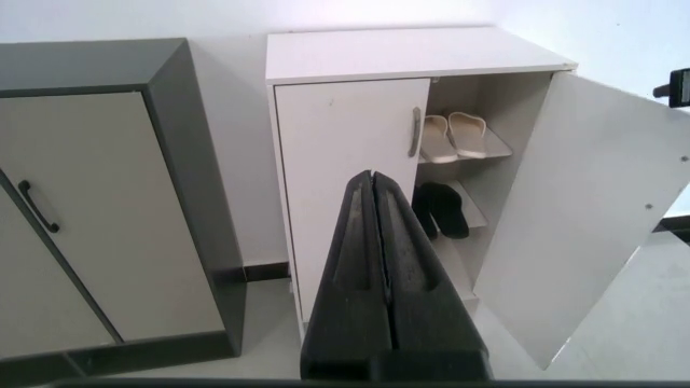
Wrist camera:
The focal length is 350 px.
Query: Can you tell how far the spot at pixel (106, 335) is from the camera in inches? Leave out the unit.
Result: 33
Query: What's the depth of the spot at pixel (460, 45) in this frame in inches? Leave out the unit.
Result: 26
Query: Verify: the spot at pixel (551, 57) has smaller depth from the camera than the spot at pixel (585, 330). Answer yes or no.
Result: yes
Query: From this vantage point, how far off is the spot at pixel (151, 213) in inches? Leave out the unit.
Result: 25
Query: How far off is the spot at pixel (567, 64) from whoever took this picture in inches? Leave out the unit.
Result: 22
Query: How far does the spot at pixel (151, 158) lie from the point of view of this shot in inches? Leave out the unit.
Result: 22
